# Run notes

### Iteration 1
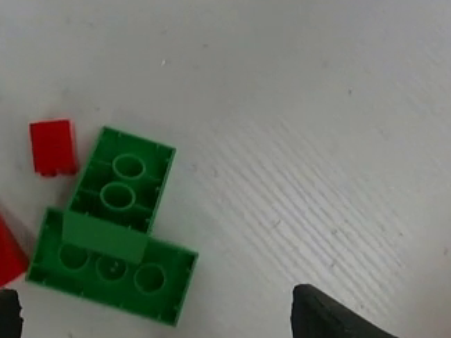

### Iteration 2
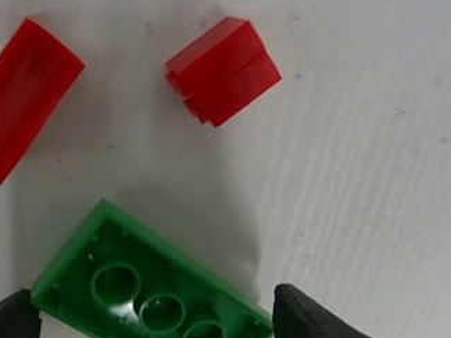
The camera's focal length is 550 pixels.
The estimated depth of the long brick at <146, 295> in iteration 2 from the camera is 13.9 cm.
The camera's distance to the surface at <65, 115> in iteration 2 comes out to 13.3 cm.
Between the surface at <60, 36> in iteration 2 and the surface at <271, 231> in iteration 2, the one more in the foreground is the surface at <60, 36> in iteration 2.
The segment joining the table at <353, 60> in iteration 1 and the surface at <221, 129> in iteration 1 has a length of 6.3 cm.
